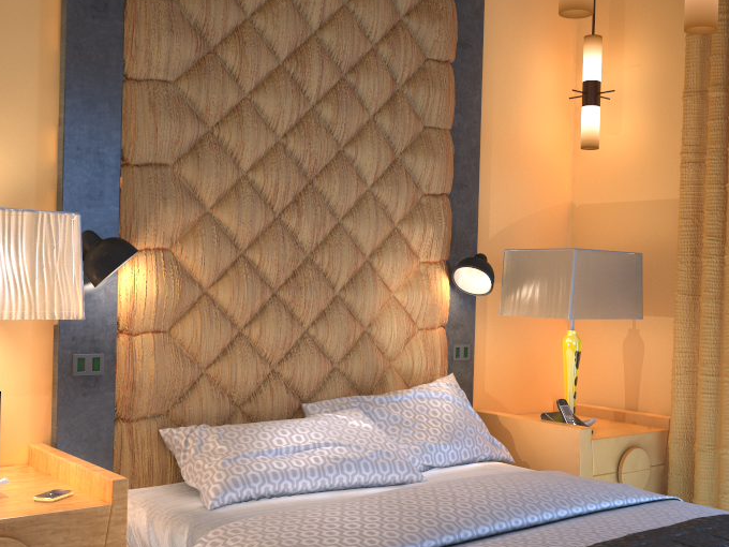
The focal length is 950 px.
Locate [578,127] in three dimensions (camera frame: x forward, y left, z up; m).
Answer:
(4.80, -1.09, 0.75)

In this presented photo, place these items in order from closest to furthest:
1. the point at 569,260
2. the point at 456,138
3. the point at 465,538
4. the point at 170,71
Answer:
the point at 465,538
the point at 170,71
the point at 569,260
the point at 456,138

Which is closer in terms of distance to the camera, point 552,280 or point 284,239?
point 284,239

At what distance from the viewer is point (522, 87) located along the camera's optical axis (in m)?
4.60

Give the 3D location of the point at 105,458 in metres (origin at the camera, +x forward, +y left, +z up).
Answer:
(3.30, 0.88, -0.63)

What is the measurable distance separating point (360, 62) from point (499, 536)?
2.08 meters

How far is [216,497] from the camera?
2996 mm

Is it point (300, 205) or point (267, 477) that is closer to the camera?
point (267, 477)

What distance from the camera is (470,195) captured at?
170 inches

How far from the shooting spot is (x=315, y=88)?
148 inches

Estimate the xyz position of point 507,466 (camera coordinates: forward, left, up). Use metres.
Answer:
(3.84, -0.58, -0.79)

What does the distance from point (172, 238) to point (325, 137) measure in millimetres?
762

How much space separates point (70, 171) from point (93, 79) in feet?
1.05

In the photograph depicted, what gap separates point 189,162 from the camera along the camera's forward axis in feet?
11.3

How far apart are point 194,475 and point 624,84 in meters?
2.80

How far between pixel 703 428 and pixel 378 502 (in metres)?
1.75

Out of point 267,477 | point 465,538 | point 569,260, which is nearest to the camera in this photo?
point 465,538

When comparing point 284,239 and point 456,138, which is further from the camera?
point 456,138

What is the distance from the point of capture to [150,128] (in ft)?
11.0

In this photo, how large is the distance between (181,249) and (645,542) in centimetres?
190

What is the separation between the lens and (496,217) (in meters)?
4.50

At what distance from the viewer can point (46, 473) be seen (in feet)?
10.0

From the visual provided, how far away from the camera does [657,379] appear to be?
4.36m
